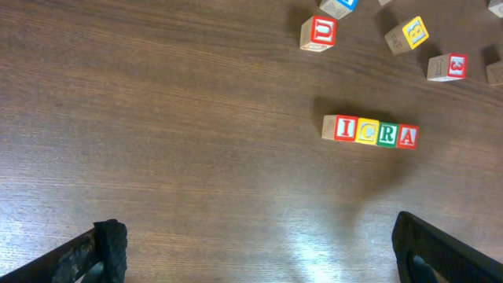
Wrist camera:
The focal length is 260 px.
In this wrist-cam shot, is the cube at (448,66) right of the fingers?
yes
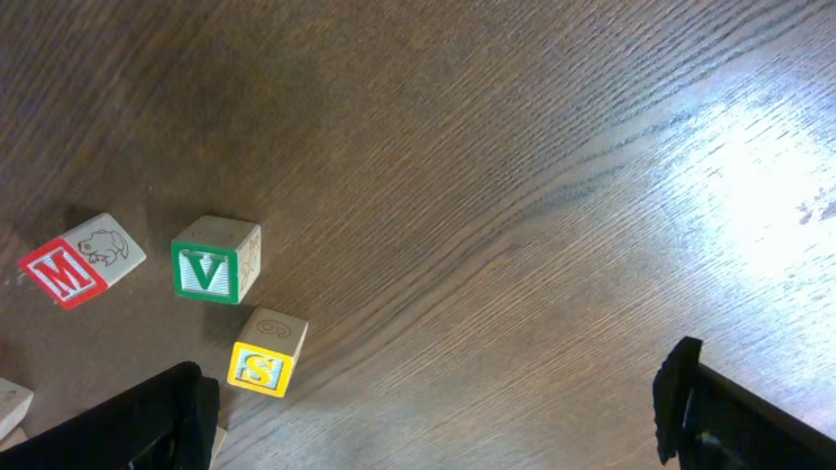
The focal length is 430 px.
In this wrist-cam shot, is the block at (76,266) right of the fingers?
no
